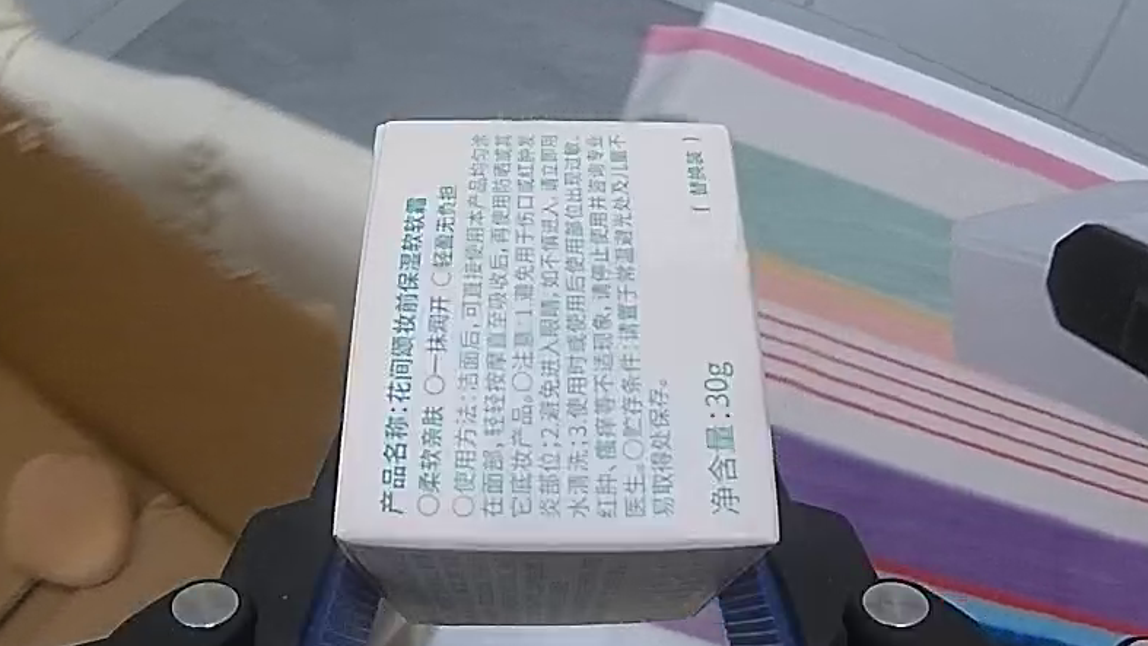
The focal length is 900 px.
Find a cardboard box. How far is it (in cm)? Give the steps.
Location: (559, 449)
Endpoints: (349, 372), (760, 372)
Apparent size = 760 - 349 = 411 px
Actual size: about 4.1 cm
Distance from the camera = focal length * actual size / apparent size = 900 * 4.1 / 411 = 9.0 cm
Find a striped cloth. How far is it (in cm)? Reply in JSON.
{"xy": [1053, 522], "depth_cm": 37.6}
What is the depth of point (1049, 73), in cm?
125.9
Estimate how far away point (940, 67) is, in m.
1.35
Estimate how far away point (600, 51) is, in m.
1.38
